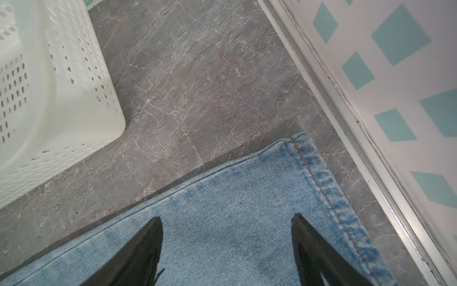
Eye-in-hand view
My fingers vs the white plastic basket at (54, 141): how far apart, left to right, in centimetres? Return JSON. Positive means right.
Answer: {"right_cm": -11.7}
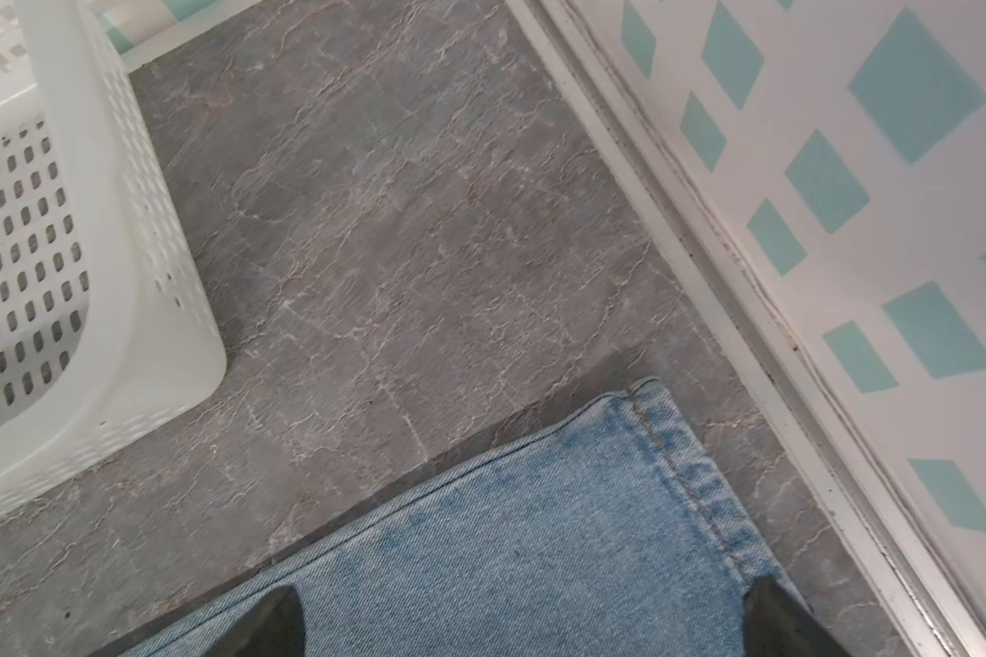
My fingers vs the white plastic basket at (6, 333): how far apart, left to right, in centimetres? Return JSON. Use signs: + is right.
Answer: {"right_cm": -24.7}
